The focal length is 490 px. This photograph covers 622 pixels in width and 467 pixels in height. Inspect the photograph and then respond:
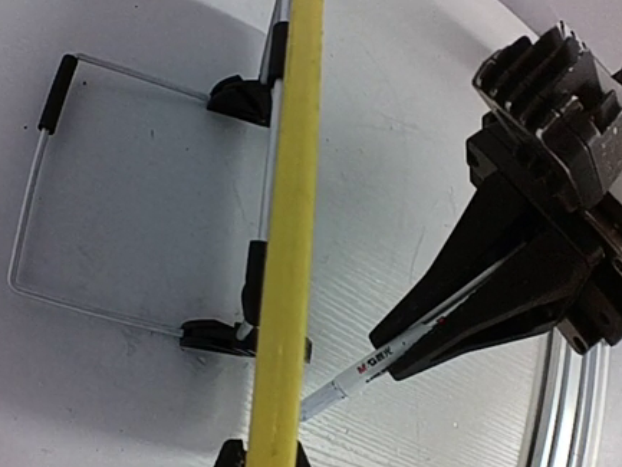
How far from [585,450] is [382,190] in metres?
0.307

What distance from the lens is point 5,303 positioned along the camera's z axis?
0.218m

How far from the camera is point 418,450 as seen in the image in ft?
1.009

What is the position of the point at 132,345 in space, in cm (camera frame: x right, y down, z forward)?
(-9.4, 6.1, 24.5)

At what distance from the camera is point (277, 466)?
0.175ft

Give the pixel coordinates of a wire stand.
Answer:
(36, 201)

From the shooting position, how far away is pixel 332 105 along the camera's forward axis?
1.219 ft

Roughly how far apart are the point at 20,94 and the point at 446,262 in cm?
25.9

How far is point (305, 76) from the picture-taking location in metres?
0.071

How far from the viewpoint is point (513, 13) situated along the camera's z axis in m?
0.611

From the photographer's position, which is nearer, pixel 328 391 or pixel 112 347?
pixel 328 391

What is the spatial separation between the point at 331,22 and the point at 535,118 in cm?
34.9

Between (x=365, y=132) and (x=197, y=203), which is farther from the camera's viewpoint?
(x=365, y=132)

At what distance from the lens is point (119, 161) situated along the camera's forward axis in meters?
0.274

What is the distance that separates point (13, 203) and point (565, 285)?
0.267 m

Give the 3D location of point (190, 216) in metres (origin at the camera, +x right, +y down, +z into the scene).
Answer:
(-0.072, -0.010, 0.286)

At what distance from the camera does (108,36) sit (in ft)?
0.976

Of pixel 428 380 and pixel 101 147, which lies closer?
pixel 101 147
